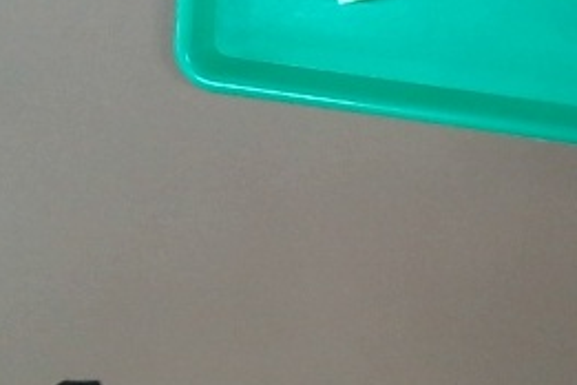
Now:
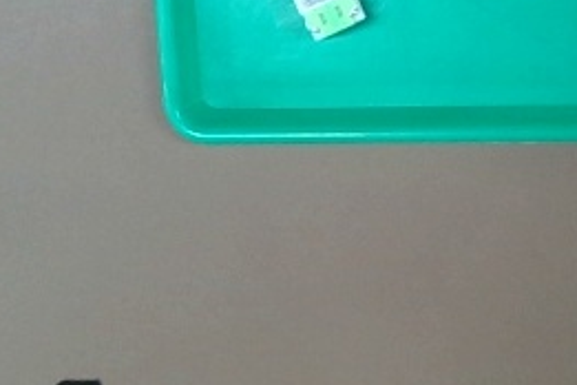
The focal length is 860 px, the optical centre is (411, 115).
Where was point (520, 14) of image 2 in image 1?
[552, 9]
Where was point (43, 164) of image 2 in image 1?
[40, 86]
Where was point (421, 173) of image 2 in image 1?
[424, 153]
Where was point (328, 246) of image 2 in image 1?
[319, 212]
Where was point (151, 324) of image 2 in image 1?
[128, 262]
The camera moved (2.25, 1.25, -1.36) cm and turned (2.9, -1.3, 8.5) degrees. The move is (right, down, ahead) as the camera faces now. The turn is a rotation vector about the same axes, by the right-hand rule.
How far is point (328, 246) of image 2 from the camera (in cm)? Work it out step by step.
In image 1: (319, 212)
Lens distortion: small
With the camera's turn undone = (319, 212) rotated by (-2.9, 1.3, -8.5) degrees = (357, 267)
Parallax in x = 357 - 328 = 29 px
Pixels from centre = 357 - 411 = -54 px
Depth = (focal length * move right - pixels from centre * move ahead) / parallax = (860 * 2.25 - (-54) * (-1.36)) / 29 = (1935 - 73.44) / 29 = 1861.56 / 29 = 64.2 cm
